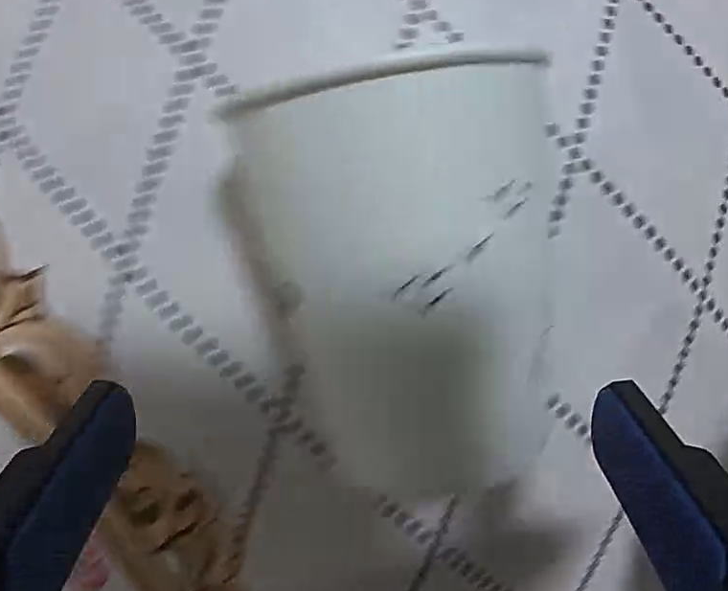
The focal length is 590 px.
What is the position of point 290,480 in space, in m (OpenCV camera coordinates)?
(-0.022, 0.056, 0.170)

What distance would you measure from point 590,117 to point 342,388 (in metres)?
0.110

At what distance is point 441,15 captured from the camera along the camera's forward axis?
0.156 meters

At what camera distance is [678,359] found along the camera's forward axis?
169mm

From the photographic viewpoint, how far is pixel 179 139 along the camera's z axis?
6.23 inches

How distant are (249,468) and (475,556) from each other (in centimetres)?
7.7

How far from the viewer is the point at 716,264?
166 mm

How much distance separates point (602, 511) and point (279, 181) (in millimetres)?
149

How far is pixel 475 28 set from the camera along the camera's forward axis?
6.17 inches

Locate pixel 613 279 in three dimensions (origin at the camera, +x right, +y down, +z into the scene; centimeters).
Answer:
(7.5, -0.3, 16.6)

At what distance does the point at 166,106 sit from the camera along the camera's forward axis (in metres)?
0.157

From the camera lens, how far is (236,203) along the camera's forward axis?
0.161 m

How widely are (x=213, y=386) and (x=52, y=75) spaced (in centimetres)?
10.8

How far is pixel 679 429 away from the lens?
17.2 centimetres

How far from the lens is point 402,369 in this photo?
0.358ft

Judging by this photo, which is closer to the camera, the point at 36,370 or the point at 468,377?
the point at 468,377

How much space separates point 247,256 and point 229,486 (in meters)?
0.070

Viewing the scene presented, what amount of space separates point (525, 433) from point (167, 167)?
0.119m

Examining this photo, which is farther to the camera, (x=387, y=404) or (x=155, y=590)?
(x=155, y=590)

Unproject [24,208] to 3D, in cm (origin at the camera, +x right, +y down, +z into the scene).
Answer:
(-10.5, -2.4, 15.9)
